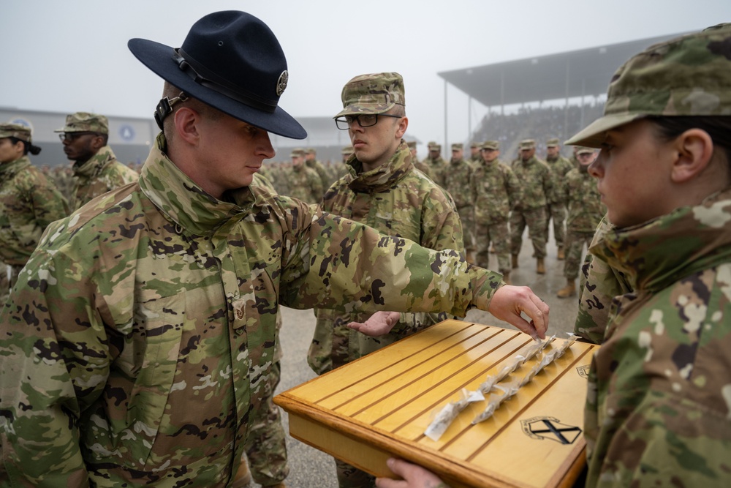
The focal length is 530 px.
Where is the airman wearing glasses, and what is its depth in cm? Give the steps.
Location: (91, 158)
Opposite edges: (78, 112), (102, 194)
Apparent size = √((102 − 78)² + (194 − 112)²) = 85 px
Actual size ≈ 37.2 cm
Distance = focal length × actual size / apparent size = 530 × 37.2 / 85 = 232.0 cm
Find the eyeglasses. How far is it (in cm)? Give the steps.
Location: (361, 120)
Opposite edges: (335, 123), (403, 117)
Apparent size = √((403 − 335)² + (123 − 117)²) = 68 px
Actual size ≈ 18.2 cm
Distance = focal length × actual size / apparent size = 530 × 18.2 / 68 = 141.9 cm
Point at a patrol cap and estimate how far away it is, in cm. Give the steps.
Location: (372, 94)
Opposite edges: (333, 117), (403, 85)
Apparent size = √((403 − 333)² + (117 − 85)²) = 77 px
Actual size ≈ 20.4 cm
Distance = focal length × actual size / apparent size = 530 × 20.4 / 77 = 140.4 cm
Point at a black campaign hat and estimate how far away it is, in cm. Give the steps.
Location: (228, 69)
Opposite edges: (130, 39), (305, 132)
Apparent size = √((305 − 130)² + (132 − 39)²) = 198 px
Actual size ≈ 33.8 cm
Distance = focal length × actual size / apparent size = 530 × 33.8 / 198 = 90.5 cm
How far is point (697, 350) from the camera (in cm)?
62.0
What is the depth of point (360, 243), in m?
1.06
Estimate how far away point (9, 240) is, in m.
2.27
